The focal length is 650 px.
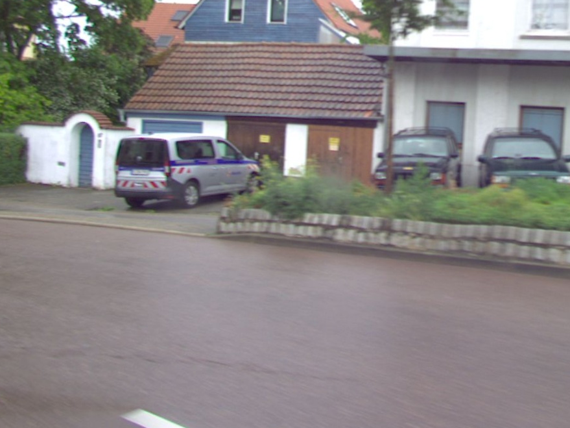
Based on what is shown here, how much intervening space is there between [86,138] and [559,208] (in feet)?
58.1

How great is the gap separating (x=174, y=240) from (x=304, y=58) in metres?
12.6

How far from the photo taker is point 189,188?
16174 millimetres

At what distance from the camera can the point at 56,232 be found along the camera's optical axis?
11445mm

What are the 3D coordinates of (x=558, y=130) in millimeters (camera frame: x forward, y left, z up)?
(15940, -7118, 2084)

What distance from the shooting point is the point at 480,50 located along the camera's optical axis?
15.3 m

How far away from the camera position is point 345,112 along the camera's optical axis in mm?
18534

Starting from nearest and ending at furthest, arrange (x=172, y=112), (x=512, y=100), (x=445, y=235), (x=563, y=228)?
(x=563, y=228), (x=445, y=235), (x=512, y=100), (x=172, y=112)

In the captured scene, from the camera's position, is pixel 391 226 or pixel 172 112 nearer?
pixel 391 226

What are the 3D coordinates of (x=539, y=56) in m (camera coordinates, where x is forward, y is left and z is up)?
(14.63, -6.13, 3.66)

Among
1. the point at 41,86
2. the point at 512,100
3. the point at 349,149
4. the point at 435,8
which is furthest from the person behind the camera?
the point at 41,86

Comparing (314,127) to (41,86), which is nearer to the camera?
(314,127)

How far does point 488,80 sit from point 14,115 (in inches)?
606

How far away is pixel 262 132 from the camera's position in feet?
64.8

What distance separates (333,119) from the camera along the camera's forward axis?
1858cm

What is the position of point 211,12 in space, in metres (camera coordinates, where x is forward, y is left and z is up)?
(34.61, 3.85, 10.39)

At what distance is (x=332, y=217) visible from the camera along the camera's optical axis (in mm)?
8855

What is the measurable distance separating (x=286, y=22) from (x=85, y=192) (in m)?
16.0

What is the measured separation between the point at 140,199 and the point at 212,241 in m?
6.83

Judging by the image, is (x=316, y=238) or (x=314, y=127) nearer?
(x=316, y=238)

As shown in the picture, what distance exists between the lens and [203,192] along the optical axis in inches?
660

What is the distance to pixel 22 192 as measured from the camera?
66.1 ft

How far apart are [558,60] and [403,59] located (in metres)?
4.22
